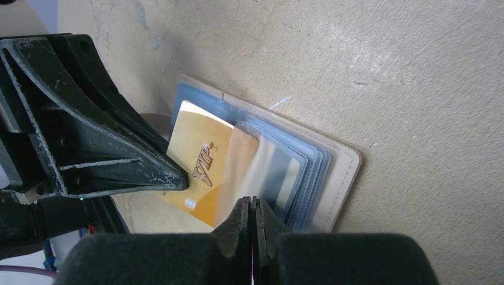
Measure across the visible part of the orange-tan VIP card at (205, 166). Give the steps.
True size ≈ 5.4 cm
Endpoints: (168, 147), (237, 183)
Size in pixels = √((237 − 168)² + (183 − 147)²) = 78 px
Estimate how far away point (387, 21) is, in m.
0.11
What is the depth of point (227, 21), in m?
0.17
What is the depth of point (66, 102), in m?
0.15
